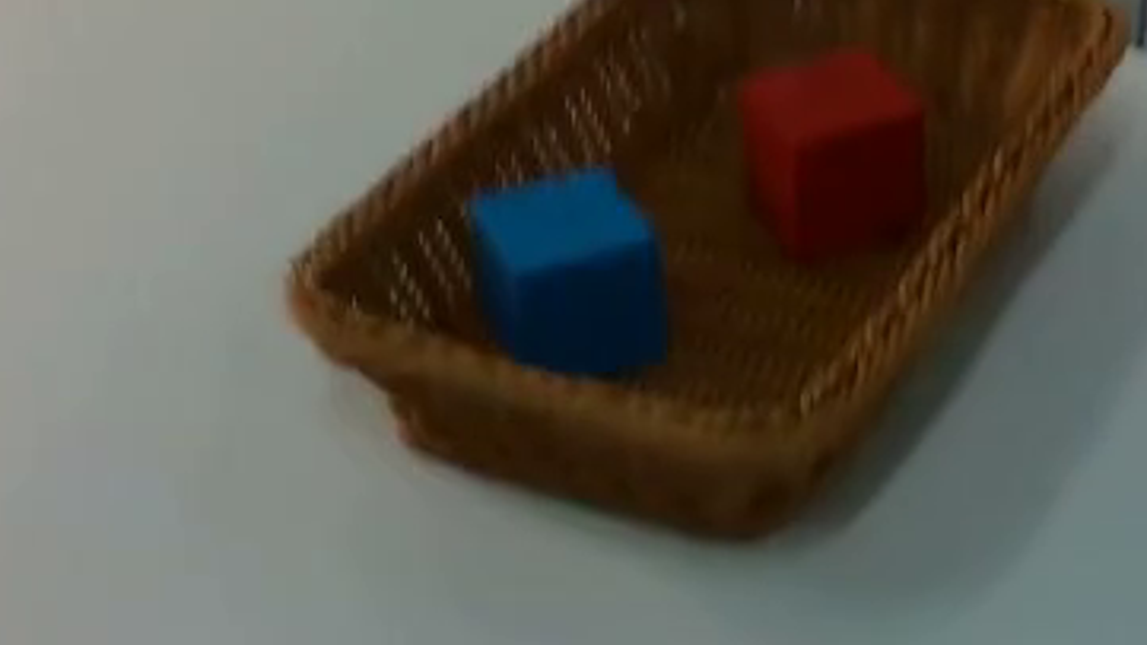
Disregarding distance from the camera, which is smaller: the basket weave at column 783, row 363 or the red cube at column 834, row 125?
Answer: red cube
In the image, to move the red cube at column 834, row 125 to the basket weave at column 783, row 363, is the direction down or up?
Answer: down
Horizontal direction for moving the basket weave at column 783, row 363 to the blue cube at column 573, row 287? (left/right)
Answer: left
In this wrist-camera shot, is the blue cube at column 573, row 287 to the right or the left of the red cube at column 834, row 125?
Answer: left
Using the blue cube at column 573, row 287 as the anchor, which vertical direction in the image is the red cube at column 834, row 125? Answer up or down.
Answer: up
